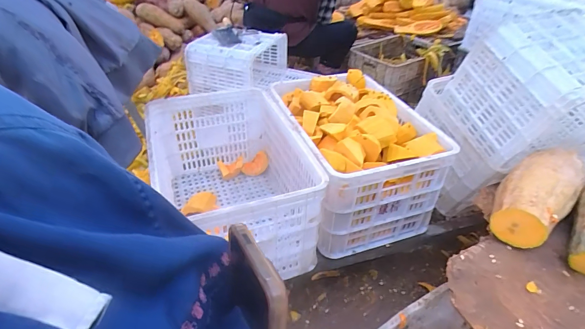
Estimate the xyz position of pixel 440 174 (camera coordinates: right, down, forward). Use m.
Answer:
(0.371, 0.024, 0.851)

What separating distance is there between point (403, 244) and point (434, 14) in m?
1.706

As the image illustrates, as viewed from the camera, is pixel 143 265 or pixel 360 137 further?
pixel 360 137

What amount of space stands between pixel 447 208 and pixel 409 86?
963mm

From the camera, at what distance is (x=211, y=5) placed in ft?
8.587

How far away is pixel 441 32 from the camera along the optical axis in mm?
2078

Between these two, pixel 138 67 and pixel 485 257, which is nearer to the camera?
pixel 485 257

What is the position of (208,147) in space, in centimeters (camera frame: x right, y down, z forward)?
(-27.3, -5.7, 110.8)

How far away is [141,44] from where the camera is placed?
81.9 cm

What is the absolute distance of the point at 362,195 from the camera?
770 mm

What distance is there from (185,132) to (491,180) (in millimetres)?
897

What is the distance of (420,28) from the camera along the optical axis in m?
2.083

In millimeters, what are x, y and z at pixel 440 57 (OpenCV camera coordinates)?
(848, -615, 1943)

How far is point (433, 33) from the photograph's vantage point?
81.00 inches

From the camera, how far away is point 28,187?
0.590 feet

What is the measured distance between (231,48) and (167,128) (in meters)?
0.398

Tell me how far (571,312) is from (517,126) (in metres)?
0.422

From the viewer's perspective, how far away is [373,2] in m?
2.228

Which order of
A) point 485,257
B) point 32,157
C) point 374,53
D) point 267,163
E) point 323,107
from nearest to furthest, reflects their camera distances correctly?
point 32,157, point 485,257, point 323,107, point 267,163, point 374,53

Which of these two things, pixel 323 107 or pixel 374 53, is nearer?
pixel 323 107

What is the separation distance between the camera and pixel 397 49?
2.082 m

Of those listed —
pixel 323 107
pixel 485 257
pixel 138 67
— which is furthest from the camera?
pixel 323 107

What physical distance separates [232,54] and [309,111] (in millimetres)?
435
